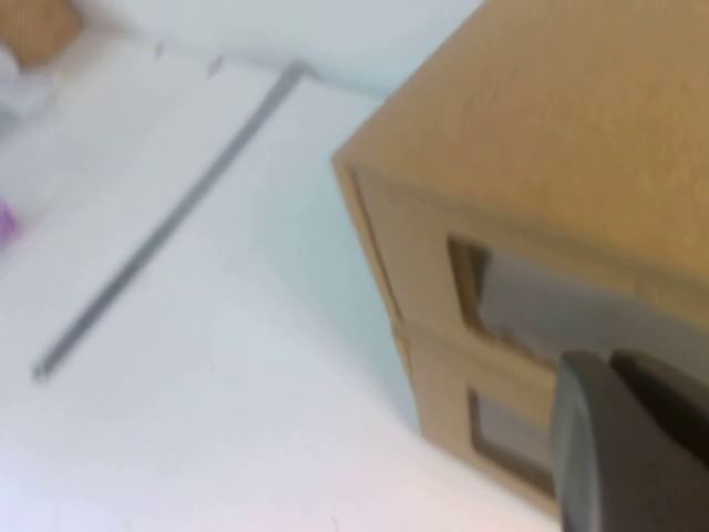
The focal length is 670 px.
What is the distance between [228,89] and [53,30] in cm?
34.9

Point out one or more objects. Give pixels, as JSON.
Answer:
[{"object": "box", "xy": [555, 121]}]

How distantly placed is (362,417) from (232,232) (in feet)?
0.95

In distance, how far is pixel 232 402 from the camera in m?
0.59

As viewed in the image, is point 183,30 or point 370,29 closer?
point 370,29

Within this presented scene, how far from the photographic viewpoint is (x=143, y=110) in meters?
0.95

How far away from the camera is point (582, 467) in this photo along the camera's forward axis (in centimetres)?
6.4

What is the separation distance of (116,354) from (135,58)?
596 millimetres

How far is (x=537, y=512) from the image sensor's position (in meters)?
0.46

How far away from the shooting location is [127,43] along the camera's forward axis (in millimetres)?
1108

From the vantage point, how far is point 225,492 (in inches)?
20.95

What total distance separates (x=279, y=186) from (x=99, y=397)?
0.30 m

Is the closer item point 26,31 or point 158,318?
point 158,318

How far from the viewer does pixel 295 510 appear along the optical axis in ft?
1.67

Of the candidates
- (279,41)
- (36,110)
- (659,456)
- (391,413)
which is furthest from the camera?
(36,110)

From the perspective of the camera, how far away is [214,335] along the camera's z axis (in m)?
0.64

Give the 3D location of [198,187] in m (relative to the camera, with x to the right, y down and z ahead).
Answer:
(-0.174, -0.102, 0.796)

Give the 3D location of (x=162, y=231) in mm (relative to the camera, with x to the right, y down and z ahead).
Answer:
(-209, -49, 763)
